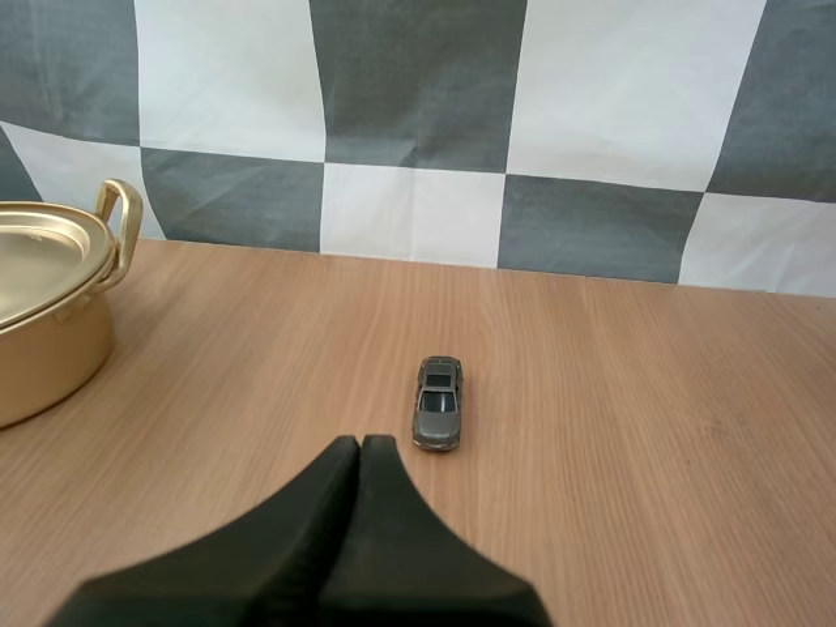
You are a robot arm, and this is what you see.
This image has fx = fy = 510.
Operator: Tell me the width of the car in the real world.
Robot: 1.0 inches.
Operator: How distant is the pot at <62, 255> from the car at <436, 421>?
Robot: 9.7 inches.
